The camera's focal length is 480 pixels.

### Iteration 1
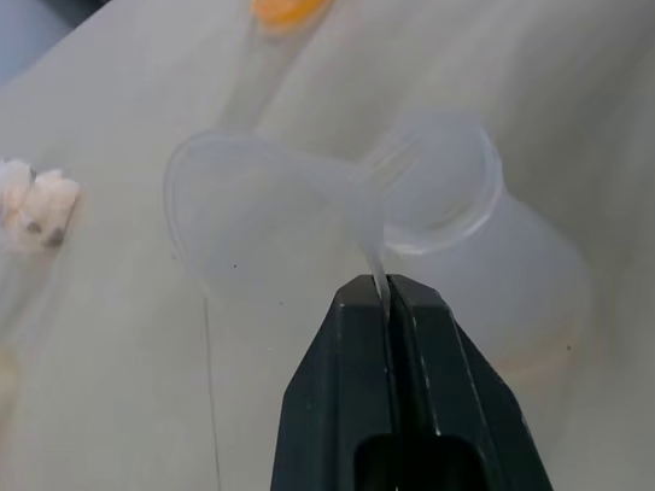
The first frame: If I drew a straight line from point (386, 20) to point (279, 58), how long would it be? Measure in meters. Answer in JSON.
{"result_m": 0.100}

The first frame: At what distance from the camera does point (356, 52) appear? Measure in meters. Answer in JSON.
{"result_m": 0.351}


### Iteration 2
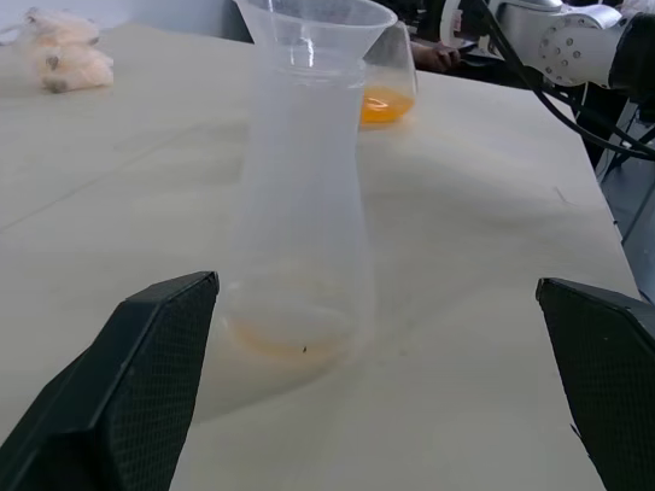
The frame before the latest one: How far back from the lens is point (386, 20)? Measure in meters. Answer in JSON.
{"result_m": 0.347}

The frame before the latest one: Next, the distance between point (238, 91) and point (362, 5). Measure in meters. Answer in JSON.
{"result_m": 0.124}

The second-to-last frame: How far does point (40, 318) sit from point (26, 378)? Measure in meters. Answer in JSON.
{"result_m": 0.055}

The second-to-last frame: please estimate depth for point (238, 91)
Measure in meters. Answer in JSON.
{"result_m": 0.414}

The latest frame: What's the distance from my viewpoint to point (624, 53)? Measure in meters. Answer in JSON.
{"result_m": 0.329}

